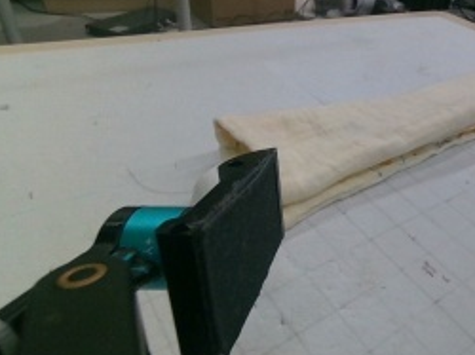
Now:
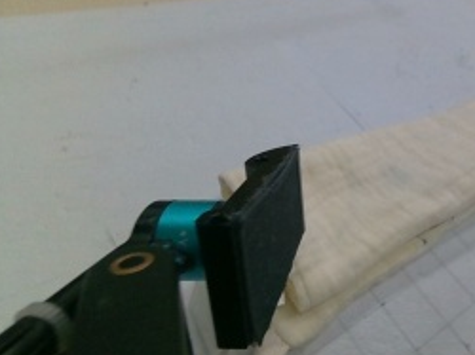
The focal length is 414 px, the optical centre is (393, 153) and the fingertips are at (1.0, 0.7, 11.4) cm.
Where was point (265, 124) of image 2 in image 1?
[251, 108]
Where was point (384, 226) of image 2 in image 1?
[343, 155]
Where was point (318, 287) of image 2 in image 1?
[289, 187]
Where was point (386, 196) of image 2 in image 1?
[346, 139]
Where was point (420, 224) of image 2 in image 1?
[372, 154]
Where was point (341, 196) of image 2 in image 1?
[310, 140]
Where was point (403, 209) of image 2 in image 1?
[359, 145]
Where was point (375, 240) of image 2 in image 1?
[335, 163]
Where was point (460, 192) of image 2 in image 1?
[407, 135]
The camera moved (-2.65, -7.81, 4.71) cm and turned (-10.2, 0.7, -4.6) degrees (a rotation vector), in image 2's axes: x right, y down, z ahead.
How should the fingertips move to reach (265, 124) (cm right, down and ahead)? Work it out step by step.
In image 1: (251, 108)
Lens distortion: small
With the camera's turn undone = (251, 108) rotated by (10.2, -0.7, 4.6) degrees = (247, 19)
Disparity in y = 19 − 124 = -105 px
Pixels from centre = 19 − 153 = -134 px
Depth = (focal length × move down − pixels from centre × move ahead) ÷ disparity = (414 × (-7.81) − (-134) × 4.71) ÷ (-105) = (-3233.34 − (-631.14)) ÷ (-105) = -2602.2 ÷ (-105) = 24.8 cm
Right of the camera = (x − centre x) × depth ÷ focal length = (265 − 393) × 24.8 ÷ 414 = -7.7 cm
Down from the camera = (y − centre y) × depth ÷ focal length = (124 − 153) × 24.8 ÷ 414 = -1.7 cm
Offset = (right, down, depth) − fingertips = (-7.7, -1.7, 24.8) − (1.0, 0.7, 11.4) = (-8.7, -2.4, 13.4) cm
Is that point where the fingertips would close? no
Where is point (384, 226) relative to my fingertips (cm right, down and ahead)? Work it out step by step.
In image 1: (343, 155)
Lens distortion: small
With the camera's turn undone = (343, 155) rotated by (10.2, -0.7, 4.6) degrees = (340, 76)
Disparity in y = 76 − 226 = -150 px
Pixels from centre = 76 − 153 = -77 px
Depth = (focal length × move down − pixels from centre × move ahead) ÷ disparity = (414 × (-7.81) − (-77) × 4.71) ÷ (-150) = (-3233.34 − (-362.67)) ÷ (-150) = -2870.67 ÷ (-150) = 19.1 cm
Right of the camera = (x − centre x) × depth ÷ focal length = (384 − 393) × 19.1 ÷ 414 = -0.4 cm
Down from the camera = (y − centre y) × depth ÷ focal length = (226 − 153) × 19.1 ÷ 414 = 3.4 cm
Offset = (right, down, depth) − fingertips = (-0.4, 3.4, 19.1) − (1.0, 0.7, 11.4) = (-1.4, 2.7, 7.7) cm
Is that point where the fingertips would close? no
